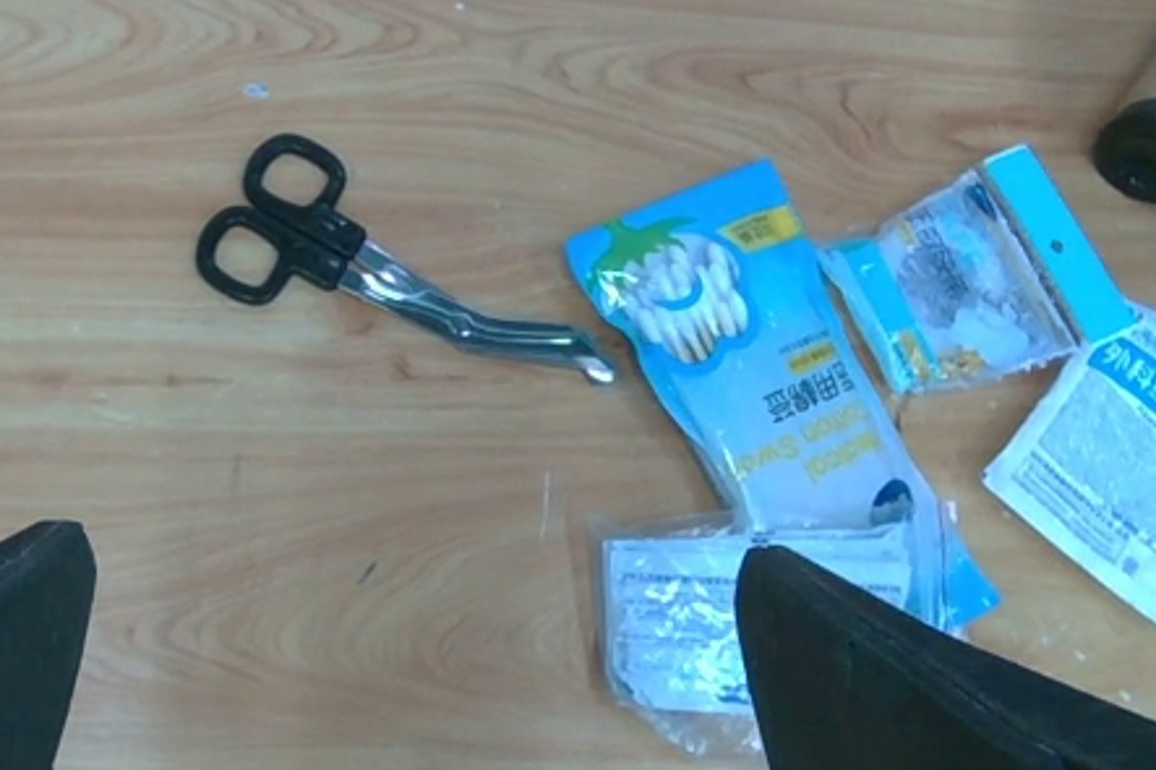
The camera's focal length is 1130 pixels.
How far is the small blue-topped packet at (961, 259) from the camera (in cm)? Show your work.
Actual size ≈ 7.1 cm
Opposite edges: (929, 197), (1021, 372)
Size in the image = √((1021 − 929)² + (372 − 197)²) = 198 px
Depth = focal length × actual size / size in the image = 1130 × 7.1 / 198 = 40.5 cm
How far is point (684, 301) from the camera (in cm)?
37.8
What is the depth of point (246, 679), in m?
0.353
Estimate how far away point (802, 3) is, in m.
0.433
